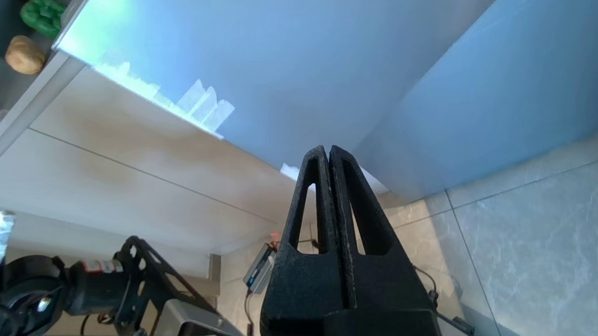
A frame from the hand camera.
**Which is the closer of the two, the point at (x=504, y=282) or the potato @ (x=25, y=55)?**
The nearer to the camera, of the point at (x=504, y=282) and the potato @ (x=25, y=55), is the potato @ (x=25, y=55).

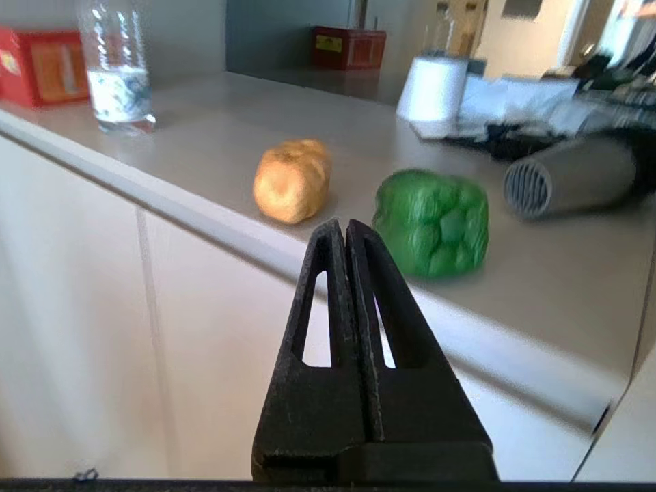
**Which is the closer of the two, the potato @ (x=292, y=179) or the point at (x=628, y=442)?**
The nearer to the camera, of the potato @ (x=292, y=179) and the point at (x=628, y=442), is the point at (x=628, y=442).

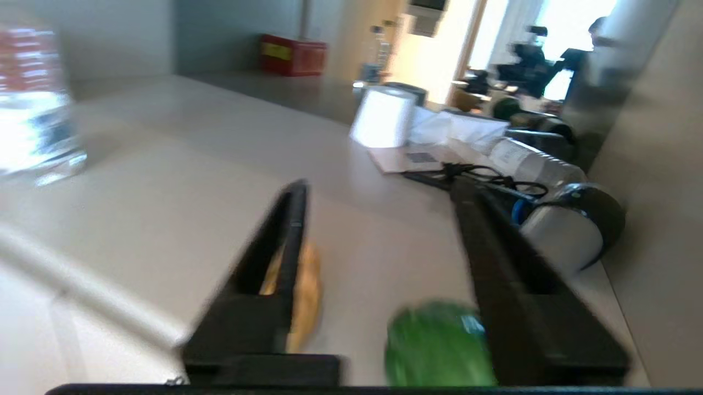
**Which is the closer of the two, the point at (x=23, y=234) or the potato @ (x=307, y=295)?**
The nearer to the camera, of the point at (x=23, y=234) and the potato @ (x=307, y=295), is the potato @ (x=307, y=295).

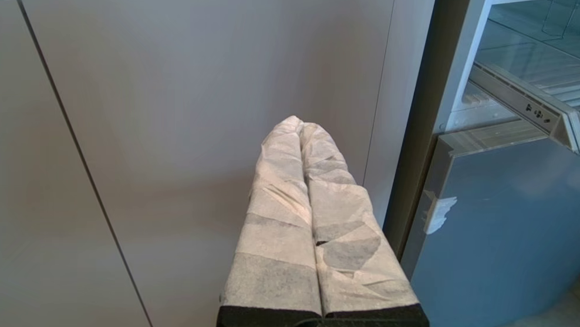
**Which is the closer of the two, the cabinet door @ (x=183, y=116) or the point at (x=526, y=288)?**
The nearer to the camera, of the cabinet door @ (x=183, y=116) and the point at (x=526, y=288), is the cabinet door @ (x=183, y=116).

